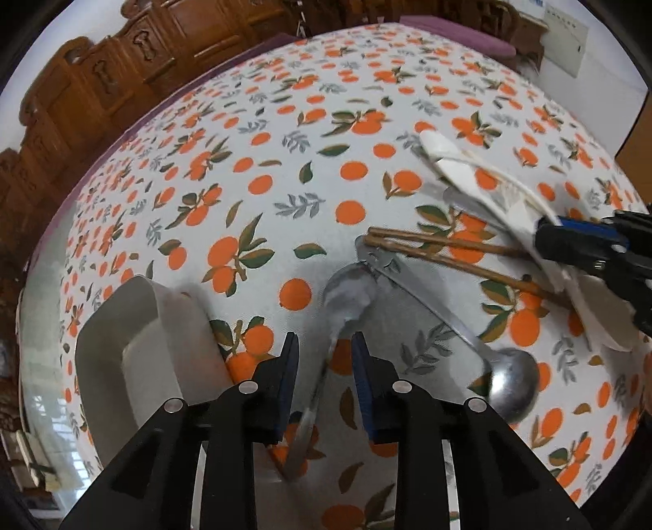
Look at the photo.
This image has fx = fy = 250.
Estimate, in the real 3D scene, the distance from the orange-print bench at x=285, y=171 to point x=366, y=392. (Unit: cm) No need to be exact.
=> 18 centimeters
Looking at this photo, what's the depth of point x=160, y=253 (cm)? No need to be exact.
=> 20 centimeters
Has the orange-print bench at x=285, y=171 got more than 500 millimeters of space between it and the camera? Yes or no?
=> no
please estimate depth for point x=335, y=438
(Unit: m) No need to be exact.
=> 0.12 meters
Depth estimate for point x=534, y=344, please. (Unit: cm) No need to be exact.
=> 12 centimeters
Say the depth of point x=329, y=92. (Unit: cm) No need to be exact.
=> 24 centimeters
